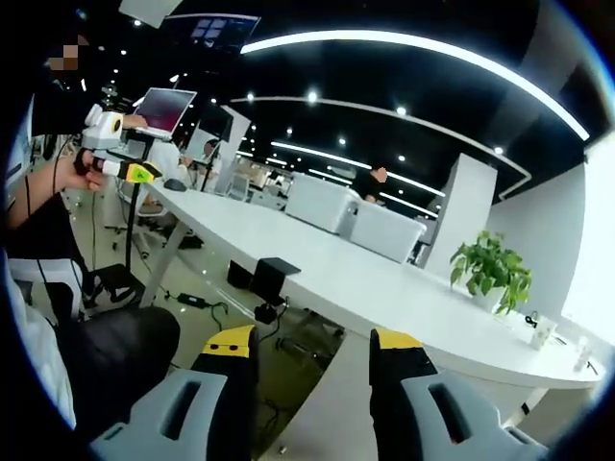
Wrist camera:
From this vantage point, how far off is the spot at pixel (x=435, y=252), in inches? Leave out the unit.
102.4

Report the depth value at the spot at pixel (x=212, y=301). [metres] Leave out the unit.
1.249

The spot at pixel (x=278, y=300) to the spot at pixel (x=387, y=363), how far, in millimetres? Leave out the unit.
234

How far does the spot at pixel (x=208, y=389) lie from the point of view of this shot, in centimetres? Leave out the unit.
4.7

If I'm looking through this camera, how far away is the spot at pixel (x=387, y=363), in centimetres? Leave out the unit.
6.6

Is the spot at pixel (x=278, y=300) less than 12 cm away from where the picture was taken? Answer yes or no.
no

